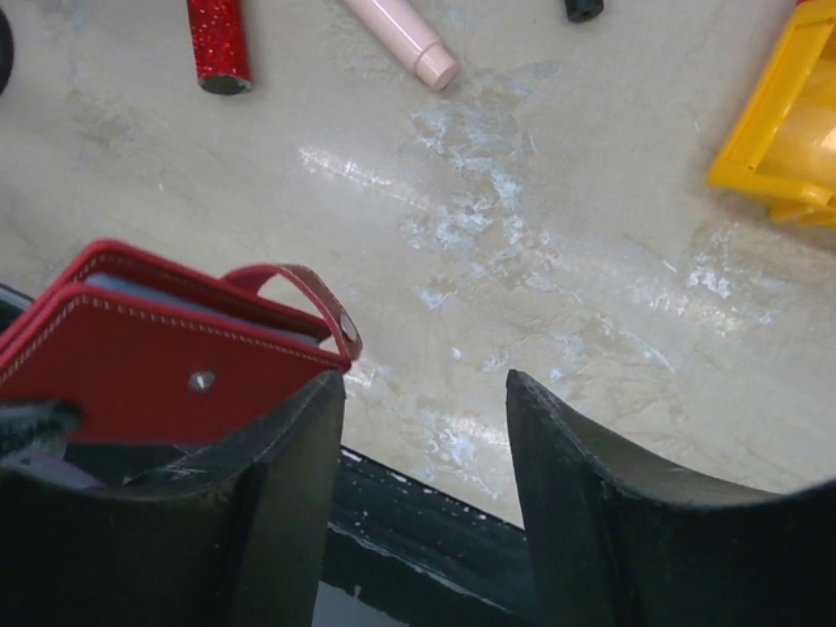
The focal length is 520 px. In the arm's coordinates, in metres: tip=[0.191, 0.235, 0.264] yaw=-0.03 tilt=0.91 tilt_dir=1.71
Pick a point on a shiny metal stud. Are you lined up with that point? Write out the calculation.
Shiny metal stud: pixel (201, 382)
Where the gripper would land if lowered vertically: (497, 348)
Gap right in the picture: about -0.074 m
Gap up in the picture: about -0.001 m
Picture right, in the arm's axes = (cos(yaw), sin(yaw)) = (cos(-0.03), sin(-0.03)) = (1.000, -0.030)
Picture up, in the arm's axes = (-sin(yaw), cos(yaw)) = (0.030, 1.000)
Move = gap right * picture right + gap up * picture up = -0.074 * (1.000, -0.030) + (-0.001) * (0.030, 1.000) = (-0.074, 0.001) m
Target = tip + move = (0.191, 0.235) + (-0.074, 0.001) = (0.117, 0.236) m
Length of the move = sqrt((-0.074)^2 + 0.001^2) = 0.074 m
Lined up (within 0.02 m)? 0.074 >= 0.02, so no
